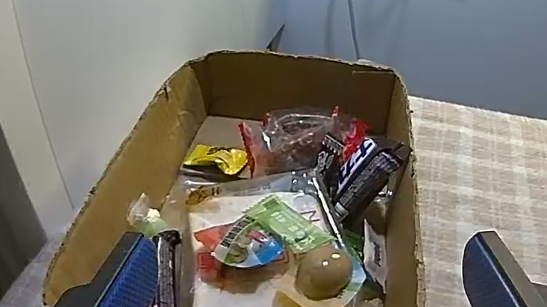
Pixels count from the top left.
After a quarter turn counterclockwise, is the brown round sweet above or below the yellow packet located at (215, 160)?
above
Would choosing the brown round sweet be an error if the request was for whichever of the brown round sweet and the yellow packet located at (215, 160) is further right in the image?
no
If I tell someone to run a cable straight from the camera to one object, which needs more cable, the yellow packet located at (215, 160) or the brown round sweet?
the yellow packet
